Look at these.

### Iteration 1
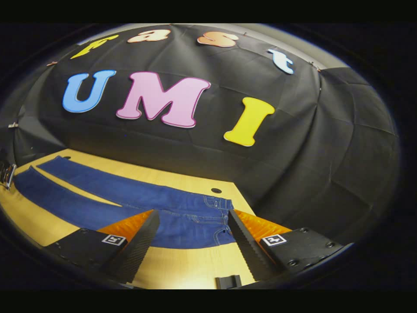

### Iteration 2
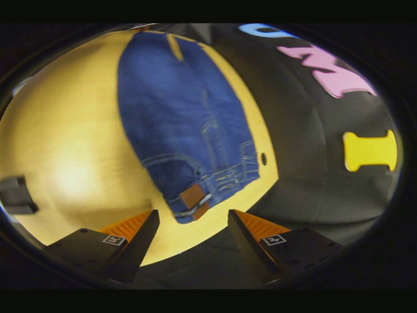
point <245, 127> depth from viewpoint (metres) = 0.348

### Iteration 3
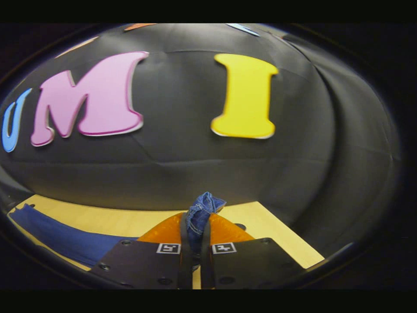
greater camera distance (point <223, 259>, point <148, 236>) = point <148, 236>

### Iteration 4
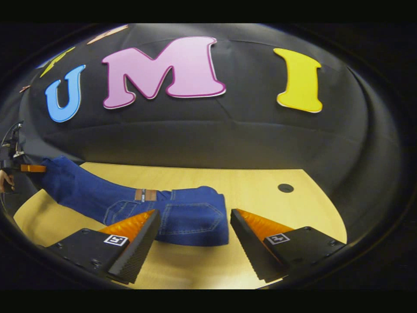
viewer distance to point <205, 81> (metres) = 0.268
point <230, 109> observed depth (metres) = 0.323
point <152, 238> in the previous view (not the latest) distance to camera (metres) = 0.073
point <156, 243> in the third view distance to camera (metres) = 0.062
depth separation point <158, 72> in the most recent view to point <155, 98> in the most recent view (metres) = 0.056
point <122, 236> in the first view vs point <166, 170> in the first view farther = point <166, 170> in the first view
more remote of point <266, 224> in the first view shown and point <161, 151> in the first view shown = point <161, 151> in the first view shown
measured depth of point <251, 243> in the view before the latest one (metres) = 0.064
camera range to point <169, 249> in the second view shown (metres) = 0.170
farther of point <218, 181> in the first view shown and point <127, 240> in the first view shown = point <218, 181> in the first view shown
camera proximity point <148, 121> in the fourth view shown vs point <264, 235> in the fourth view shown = point <264, 235> in the fourth view shown
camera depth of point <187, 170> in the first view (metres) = 0.682
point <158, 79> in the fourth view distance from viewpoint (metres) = 0.257
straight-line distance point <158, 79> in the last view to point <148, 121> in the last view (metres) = 0.151
